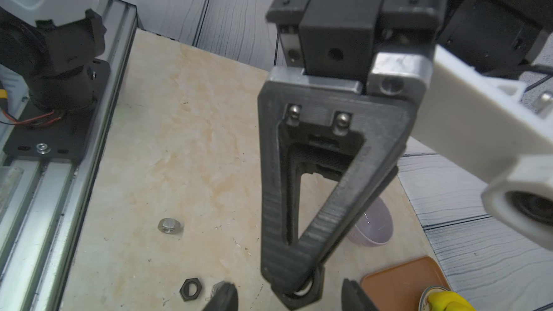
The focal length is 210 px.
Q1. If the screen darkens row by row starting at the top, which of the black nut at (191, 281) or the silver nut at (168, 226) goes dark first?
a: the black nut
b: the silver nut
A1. b

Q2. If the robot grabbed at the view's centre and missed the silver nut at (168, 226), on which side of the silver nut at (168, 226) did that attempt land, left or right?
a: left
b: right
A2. b

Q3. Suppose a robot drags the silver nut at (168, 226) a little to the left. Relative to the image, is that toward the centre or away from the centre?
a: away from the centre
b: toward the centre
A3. a

